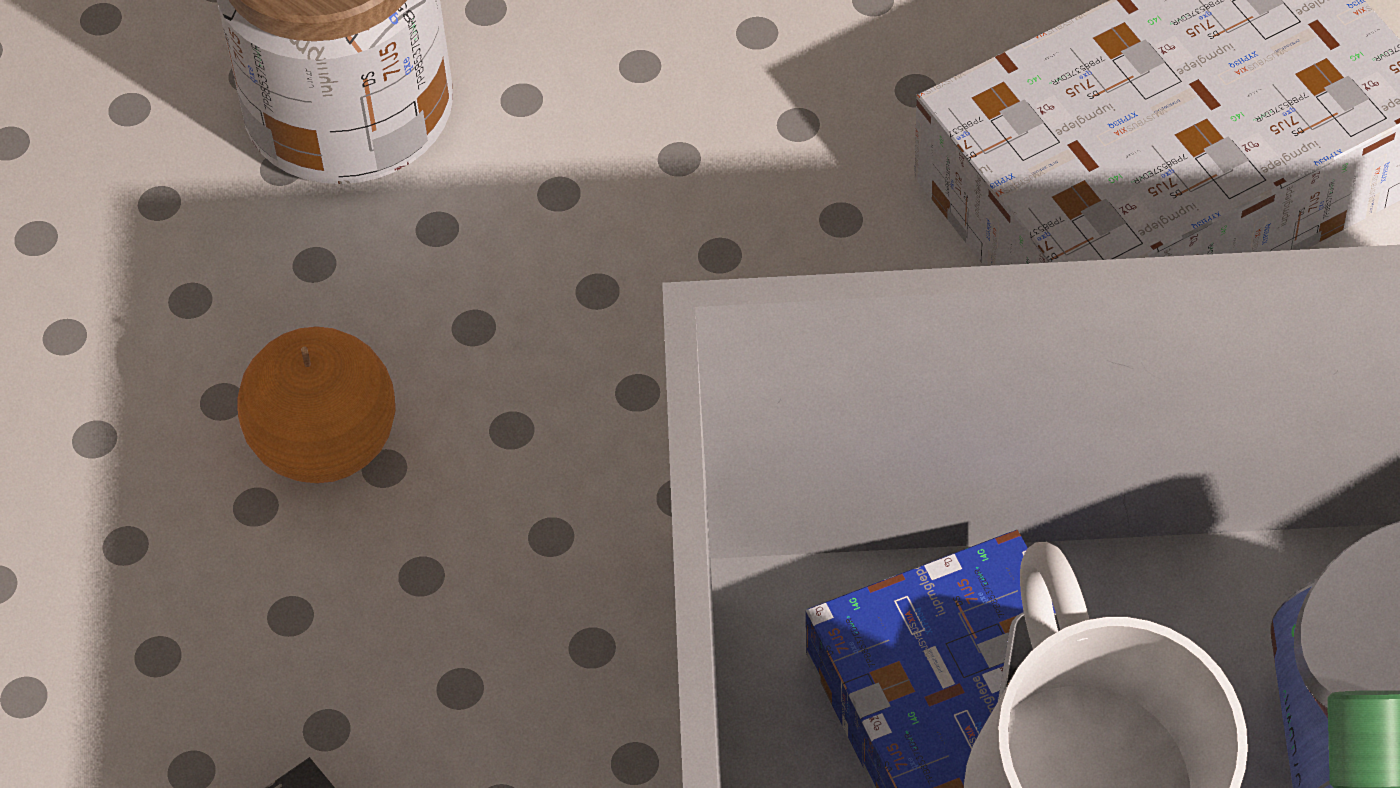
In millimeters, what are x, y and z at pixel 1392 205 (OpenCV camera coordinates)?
(279, -76, 1463)

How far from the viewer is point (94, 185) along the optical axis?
4.891 ft

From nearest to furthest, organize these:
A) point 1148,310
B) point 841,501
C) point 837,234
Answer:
point 1148,310
point 841,501
point 837,234

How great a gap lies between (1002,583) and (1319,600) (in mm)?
134

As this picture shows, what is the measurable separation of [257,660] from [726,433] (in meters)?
0.204

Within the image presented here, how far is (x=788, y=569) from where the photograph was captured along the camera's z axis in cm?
137.4

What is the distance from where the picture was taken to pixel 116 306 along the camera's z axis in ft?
4.779

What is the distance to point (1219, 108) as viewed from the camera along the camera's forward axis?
4.667 ft

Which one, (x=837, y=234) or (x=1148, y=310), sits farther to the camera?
(x=837, y=234)

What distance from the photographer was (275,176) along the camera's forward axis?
4.889ft

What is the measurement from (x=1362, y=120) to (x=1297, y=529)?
166 mm

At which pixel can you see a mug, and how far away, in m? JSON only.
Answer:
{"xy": [1106, 701], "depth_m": 1.226}

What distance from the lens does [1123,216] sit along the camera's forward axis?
4.577 feet

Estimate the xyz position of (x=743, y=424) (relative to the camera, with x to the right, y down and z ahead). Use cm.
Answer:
(1.6, 1.1, 130.1)

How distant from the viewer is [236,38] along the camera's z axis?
1426 mm

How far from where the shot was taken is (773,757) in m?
1.330

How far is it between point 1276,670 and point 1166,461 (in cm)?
8.8
